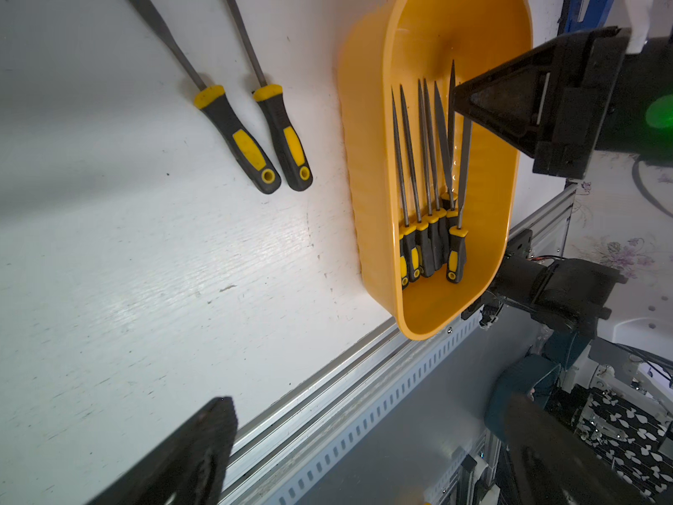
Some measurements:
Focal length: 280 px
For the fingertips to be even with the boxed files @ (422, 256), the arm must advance one hundred ninety-six millimetres.
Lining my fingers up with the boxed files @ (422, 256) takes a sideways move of fifty-three millimetres to the right.
